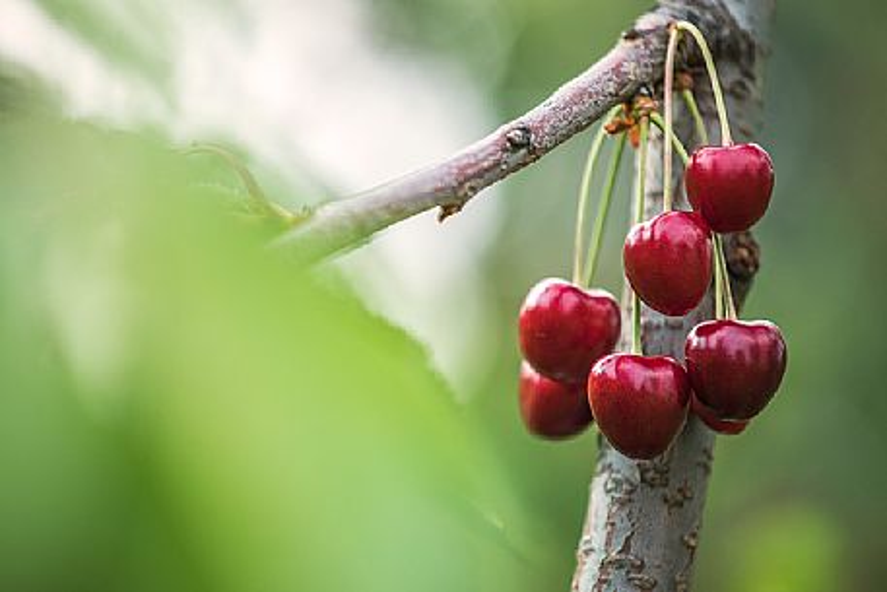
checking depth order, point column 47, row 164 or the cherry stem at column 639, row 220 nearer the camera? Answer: point column 47, row 164
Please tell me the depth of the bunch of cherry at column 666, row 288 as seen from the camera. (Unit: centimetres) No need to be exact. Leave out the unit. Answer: 47
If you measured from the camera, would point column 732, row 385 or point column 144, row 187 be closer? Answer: point column 144, row 187
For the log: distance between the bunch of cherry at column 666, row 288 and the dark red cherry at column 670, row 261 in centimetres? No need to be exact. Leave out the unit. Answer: 1
